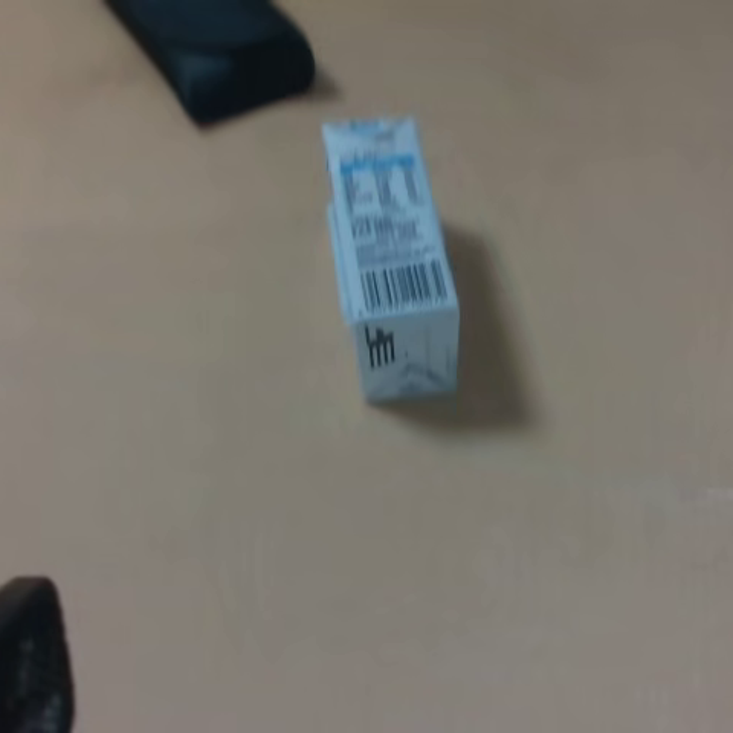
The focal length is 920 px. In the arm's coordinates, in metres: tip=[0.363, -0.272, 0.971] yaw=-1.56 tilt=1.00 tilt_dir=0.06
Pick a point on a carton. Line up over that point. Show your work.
Carton: pixel (393, 260)
Going straight down, the gripper lands: below the image
Gap right in the image ≈ -0.013 m
Gap up in the image ≈ 0.204 m
Image right, in the arm's axes = (cos(yaw), sin(yaw)) = (cos(-1.56), sin(-1.56)) = (0.011, -1.000)
Image up, in the arm's axes = (-sin(yaw), cos(yaw)) = (1.000, 0.011)
Move = gap right × image right + gap up × image up = -0.013 × (0.011, -1.000) + 0.204 × (1.000, 0.011) = (0.204, 0.015) m
New position = tip + move = (0.363, -0.272) + (0.204, 0.015) = (0.567, -0.257) m
Length of the move = √(0.204² + 0.015²) = 0.205 m
Already lined up (within 0.02 m)? 0.205 ≥ 0.02, so no
